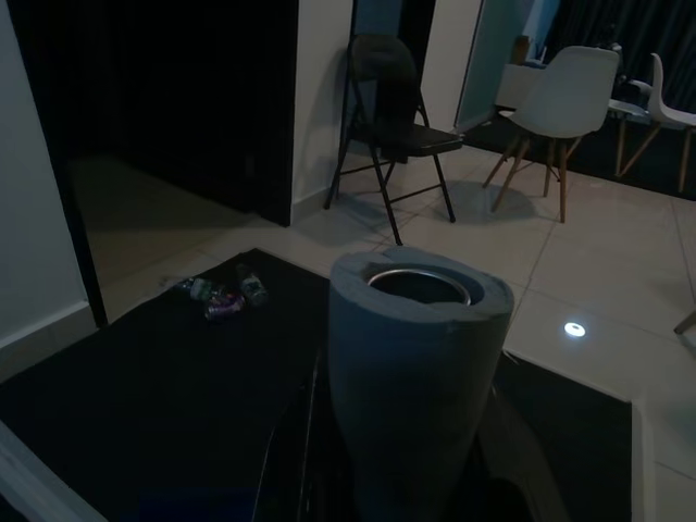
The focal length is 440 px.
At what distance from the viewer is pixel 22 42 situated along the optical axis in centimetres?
92.3

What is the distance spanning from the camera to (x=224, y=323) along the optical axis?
1369 millimetres

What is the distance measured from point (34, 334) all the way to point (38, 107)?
22.02 inches

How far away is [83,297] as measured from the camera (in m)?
1.216

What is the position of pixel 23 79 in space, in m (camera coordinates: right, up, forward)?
(-0.698, 0.380, 0.947)

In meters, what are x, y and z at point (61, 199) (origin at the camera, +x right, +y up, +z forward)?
(-0.699, 0.139, 1.071)

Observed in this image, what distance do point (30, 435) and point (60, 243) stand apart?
452 mm

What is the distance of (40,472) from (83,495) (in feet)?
0.370

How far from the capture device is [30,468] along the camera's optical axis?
946 millimetres

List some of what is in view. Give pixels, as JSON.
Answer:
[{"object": "folding chair", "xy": [393, 98]}]

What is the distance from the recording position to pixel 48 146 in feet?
3.323

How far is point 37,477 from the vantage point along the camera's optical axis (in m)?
0.933

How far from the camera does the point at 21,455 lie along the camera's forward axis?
0.963m

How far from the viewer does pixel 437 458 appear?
0.232 feet
